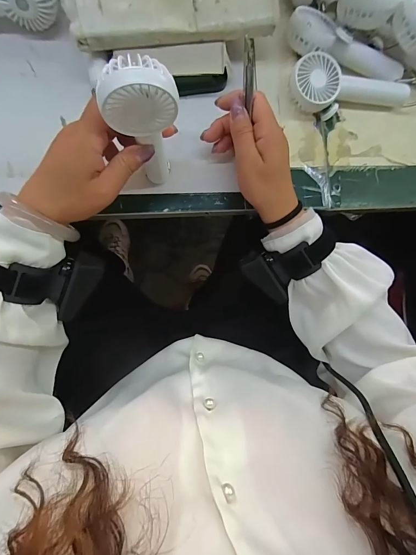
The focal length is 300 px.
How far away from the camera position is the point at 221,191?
359 mm

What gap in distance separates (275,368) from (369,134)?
1.012ft

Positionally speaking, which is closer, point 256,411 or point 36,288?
point 256,411

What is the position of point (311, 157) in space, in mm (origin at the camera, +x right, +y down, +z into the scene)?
(126, -145, 365)

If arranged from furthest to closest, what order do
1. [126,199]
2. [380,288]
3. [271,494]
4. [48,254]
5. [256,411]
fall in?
[126,199] > [380,288] > [48,254] > [256,411] > [271,494]

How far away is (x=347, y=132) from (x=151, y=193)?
9.93 inches

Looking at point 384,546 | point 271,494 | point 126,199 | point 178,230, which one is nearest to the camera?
point 384,546

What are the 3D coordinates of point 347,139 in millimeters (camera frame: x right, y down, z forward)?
(172, -170, 370)

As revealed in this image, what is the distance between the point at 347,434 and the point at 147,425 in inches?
5.52

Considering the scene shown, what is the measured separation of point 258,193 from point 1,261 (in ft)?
0.78

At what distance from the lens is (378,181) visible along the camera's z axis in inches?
14.68

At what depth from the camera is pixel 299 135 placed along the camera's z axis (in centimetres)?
36.3

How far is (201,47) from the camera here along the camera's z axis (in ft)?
1.21

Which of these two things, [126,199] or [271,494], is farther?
[126,199]

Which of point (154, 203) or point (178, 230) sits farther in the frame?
point (178, 230)

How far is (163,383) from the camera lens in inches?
10.83

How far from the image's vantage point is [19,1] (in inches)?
12.14

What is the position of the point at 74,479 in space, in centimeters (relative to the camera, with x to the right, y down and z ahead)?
(-8.1, 12.2, 18.5)

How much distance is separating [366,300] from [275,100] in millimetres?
258

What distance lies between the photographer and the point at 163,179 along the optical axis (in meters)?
0.34

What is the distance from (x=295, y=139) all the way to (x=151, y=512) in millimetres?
379

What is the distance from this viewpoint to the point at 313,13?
33.2 centimetres

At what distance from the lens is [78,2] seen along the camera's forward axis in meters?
0.30
